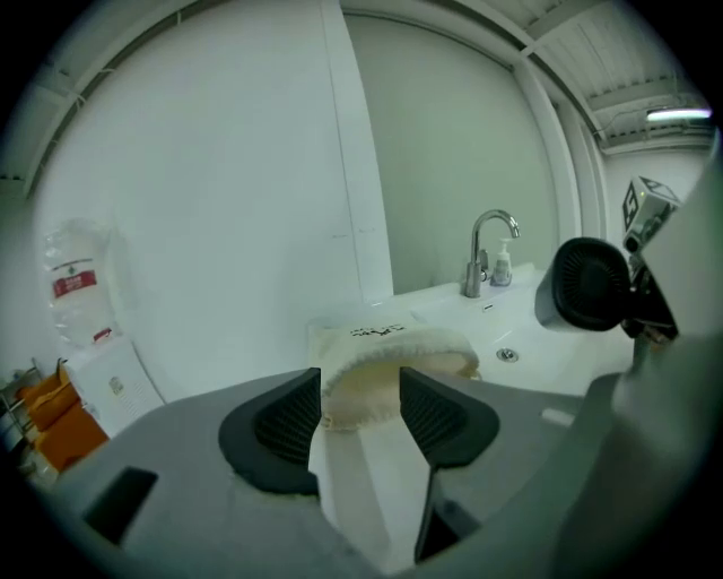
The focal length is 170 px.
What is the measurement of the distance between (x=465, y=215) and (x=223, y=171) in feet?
2.96

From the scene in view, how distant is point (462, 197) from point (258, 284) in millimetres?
852

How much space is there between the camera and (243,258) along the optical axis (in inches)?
15.64

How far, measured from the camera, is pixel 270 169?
0.36 m

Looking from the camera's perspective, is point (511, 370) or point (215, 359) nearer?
point (511, 370)

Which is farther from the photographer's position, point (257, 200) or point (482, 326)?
point (482, 326)

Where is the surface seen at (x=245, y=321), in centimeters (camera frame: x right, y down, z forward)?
(-33.6, 9.9, 43.0)

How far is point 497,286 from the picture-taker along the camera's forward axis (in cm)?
52.7

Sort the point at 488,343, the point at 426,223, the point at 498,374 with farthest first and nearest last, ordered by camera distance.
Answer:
the point at 426,223 → the point at 488,343 → the point at 498,374

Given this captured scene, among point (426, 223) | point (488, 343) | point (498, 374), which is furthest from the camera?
point (426, 223)

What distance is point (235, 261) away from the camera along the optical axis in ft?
1.29

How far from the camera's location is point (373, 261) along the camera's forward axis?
0.46m

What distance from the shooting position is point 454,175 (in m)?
0.62

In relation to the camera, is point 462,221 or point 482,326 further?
point 462,221

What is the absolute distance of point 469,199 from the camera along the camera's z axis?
2.125 ft

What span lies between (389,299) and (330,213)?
28.8cm

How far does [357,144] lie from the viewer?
1.270ft

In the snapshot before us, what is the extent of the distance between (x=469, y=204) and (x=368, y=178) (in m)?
0.53

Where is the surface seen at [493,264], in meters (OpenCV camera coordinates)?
(0.479, -0.086, 0.534)

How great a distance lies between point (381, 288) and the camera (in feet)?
1.59

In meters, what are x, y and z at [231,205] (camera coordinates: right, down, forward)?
(-0.350, -0.219, 0.361)

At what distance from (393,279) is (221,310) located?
23.19 inches

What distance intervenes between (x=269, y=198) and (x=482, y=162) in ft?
3.13
